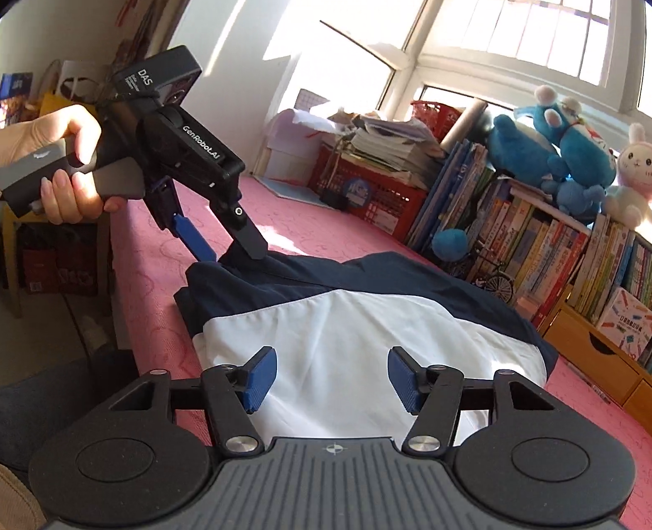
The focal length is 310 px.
depth at the surface at (136, 101): 16.2 centimeters.
distance camera to the surface at (496, 279): 57.7 centimeters.
lens-to-surface at (402, 233) distance: 69.7 centimeters.
estimated depth of the surface at (301, 181): 90.1 centimeters.
depth at the surface at (301, 371): 17.1 centimeters.
